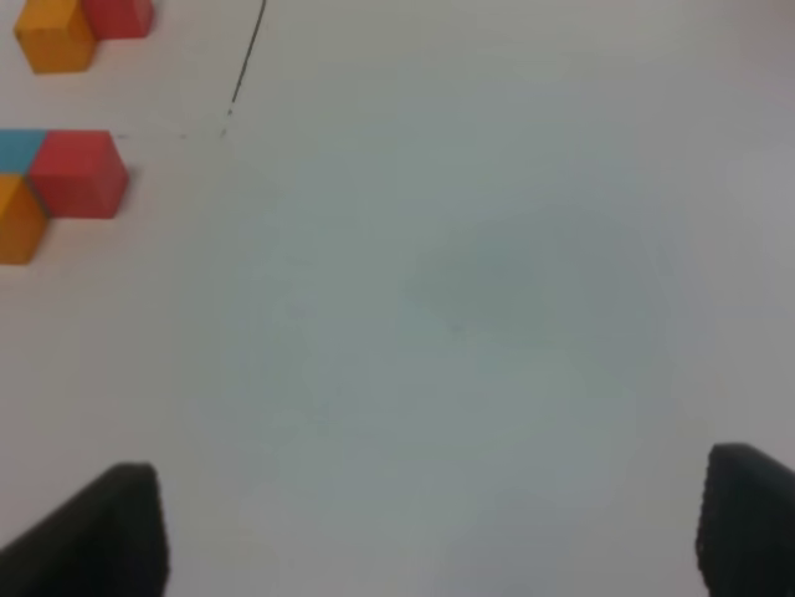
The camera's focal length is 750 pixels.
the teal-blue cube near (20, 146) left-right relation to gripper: left
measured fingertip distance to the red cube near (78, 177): 366 millimeters
